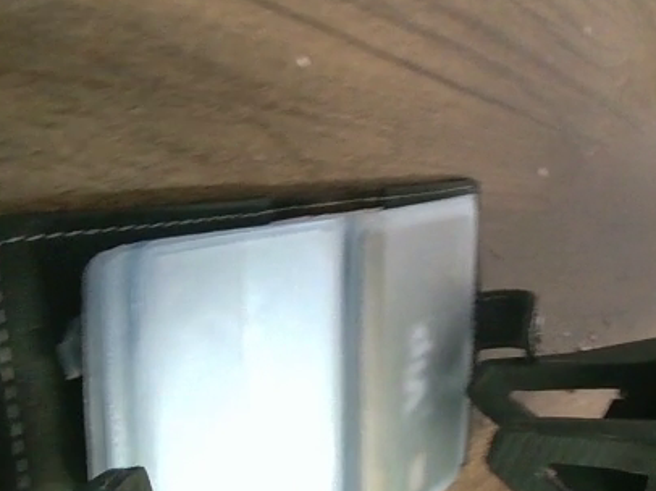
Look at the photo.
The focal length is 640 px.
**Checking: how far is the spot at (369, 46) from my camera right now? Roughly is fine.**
about 164 mm

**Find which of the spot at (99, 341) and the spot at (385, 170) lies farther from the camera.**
the spot at (385, 170)

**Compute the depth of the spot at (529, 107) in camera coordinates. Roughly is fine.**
about 245 mm

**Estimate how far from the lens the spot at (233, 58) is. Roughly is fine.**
about 131 mm

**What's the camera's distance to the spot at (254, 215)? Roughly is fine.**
about 137 mm

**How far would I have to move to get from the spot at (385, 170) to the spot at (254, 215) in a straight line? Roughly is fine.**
about 51 mm

